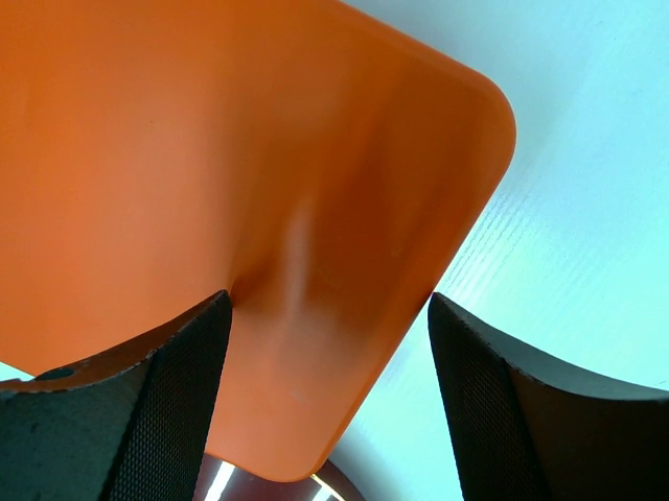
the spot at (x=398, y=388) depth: 0.233 m.
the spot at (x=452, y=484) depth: 0.252 m.
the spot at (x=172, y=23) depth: 0.121 m.
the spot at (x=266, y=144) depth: 0.129 m.
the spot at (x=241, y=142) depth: 0.130 m.
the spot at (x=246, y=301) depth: 0.148 m.
